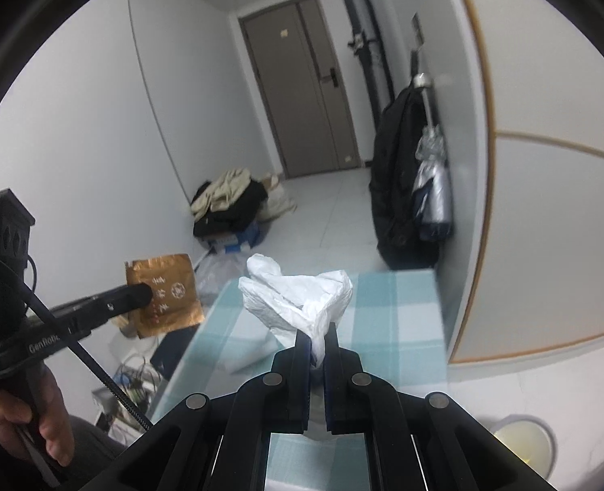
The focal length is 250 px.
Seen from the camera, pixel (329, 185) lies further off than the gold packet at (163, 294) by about 2014 mm.
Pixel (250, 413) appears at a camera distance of 62 mm.
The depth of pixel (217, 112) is 1753 mm.
